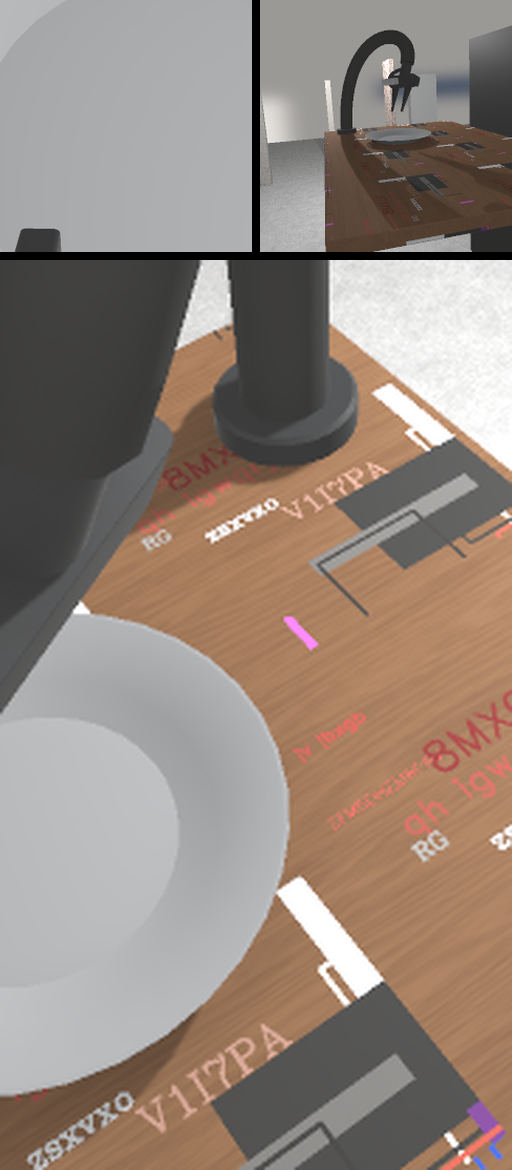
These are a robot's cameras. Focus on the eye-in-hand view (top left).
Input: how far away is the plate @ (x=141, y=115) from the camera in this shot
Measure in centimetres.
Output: 20.3 cm
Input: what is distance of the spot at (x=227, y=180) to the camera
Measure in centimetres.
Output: 20.5 cm
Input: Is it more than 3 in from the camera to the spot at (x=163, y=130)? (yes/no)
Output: Yes
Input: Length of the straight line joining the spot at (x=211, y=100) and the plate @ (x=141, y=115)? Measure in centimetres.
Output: 2.9 cm
